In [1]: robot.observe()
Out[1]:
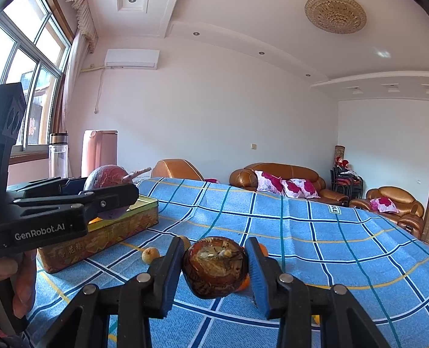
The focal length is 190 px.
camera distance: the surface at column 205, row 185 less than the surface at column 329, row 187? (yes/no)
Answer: Yes.
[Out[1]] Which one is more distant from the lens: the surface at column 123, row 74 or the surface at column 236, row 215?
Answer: The surface at column 123, row 74.
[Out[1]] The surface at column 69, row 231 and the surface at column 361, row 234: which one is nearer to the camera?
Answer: The surface at column 69, row 231.
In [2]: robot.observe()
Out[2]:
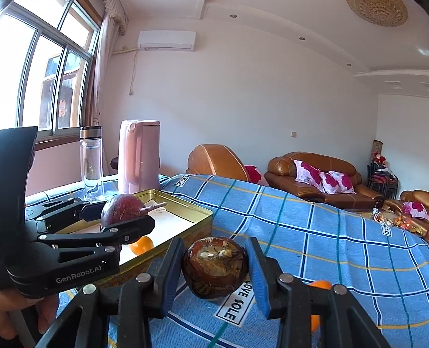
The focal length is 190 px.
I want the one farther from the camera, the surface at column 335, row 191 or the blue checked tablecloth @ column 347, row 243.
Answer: The surface at column 335, row 191.
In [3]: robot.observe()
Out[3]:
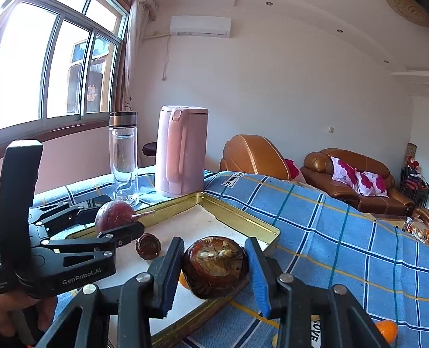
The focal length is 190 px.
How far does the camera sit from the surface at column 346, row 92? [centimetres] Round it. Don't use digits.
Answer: Two hundred twenty-four centimetres.
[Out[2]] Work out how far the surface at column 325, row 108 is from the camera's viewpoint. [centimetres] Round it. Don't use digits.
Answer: Two hundred seventy-nine centimetres.
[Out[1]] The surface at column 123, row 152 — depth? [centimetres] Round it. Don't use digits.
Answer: Two hundred forty centimetres.
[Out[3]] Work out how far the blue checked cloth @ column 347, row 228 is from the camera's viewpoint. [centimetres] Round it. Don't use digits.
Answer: Thirty-two centimetres.
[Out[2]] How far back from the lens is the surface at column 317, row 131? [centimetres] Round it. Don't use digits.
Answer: Two hundred eighty-six centimetres.
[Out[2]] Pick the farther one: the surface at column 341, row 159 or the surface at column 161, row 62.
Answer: The surface at column 341, row 159.
